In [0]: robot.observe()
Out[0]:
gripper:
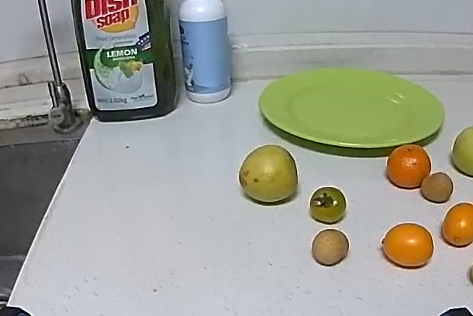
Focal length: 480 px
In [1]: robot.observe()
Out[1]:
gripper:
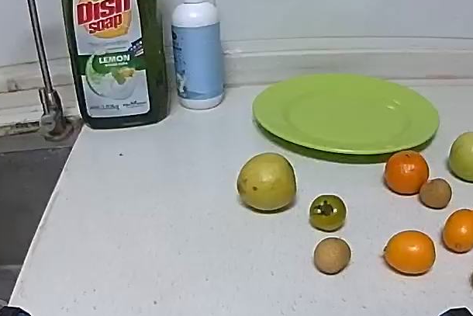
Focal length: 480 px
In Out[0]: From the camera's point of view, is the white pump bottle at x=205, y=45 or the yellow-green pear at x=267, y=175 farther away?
the white pump bottle
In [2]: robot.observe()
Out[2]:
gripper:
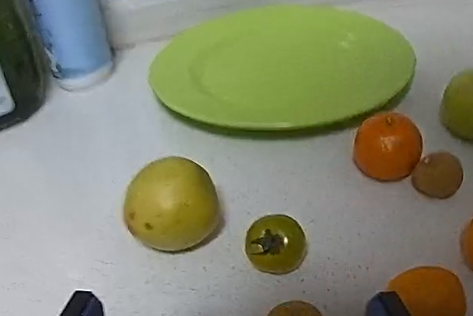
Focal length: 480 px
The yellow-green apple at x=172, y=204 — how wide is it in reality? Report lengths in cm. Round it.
5 centimeters
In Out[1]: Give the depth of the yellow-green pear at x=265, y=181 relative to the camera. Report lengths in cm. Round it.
39 centimeters
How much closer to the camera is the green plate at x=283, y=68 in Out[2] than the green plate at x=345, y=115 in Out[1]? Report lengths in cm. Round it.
17 centimeters
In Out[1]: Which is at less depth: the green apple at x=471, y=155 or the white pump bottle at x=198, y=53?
the green apple
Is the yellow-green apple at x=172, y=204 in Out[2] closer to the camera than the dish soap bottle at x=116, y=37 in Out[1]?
yes
